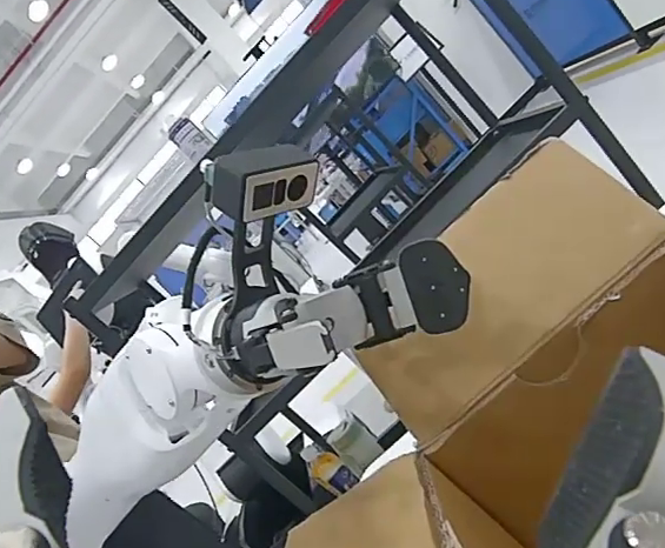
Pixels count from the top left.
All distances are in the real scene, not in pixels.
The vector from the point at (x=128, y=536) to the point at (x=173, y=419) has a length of 58.7 centimeters.
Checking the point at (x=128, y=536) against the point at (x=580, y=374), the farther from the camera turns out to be the point at (x=128, y=536).
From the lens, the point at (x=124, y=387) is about 47.1 centimeters away.
